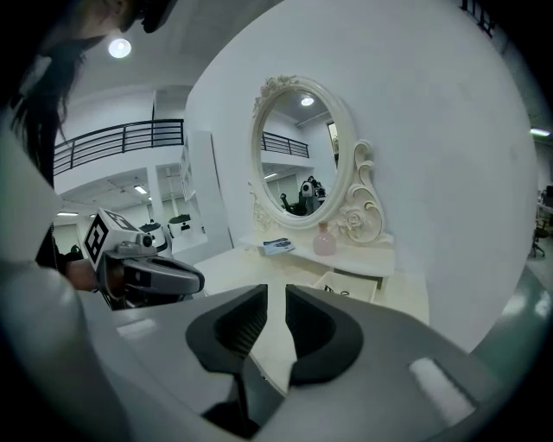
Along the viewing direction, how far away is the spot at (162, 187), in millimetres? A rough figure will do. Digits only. 3227
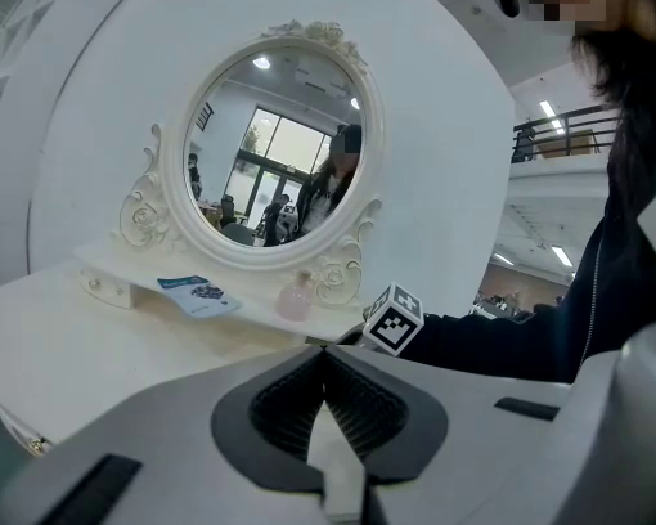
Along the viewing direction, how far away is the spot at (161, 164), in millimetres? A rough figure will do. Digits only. 343
